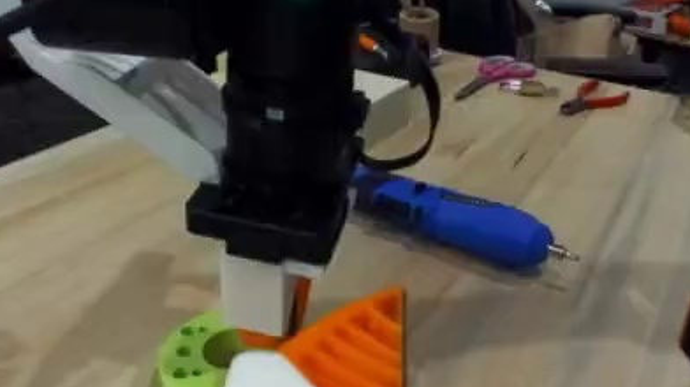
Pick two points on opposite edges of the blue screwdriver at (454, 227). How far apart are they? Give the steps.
Real span ~ 4.4 cm
Endpoints: (448, 247), (466, 195)
Span in the image = sqrt((466 - 448)**2 + (247 - 195)**2) = 55 px
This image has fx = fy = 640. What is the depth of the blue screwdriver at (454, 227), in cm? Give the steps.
Depth = focal length * real span / span in the image = 640 * 4.4 / 55 = 51.2 cm
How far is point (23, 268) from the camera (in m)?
0.482
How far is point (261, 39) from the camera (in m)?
0.254
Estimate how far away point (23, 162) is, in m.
0.628
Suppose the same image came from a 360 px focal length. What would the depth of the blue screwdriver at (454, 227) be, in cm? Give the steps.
Depth = focal length * real span / span in the image = 360 * 4.4 / 55 = 28.8 cm
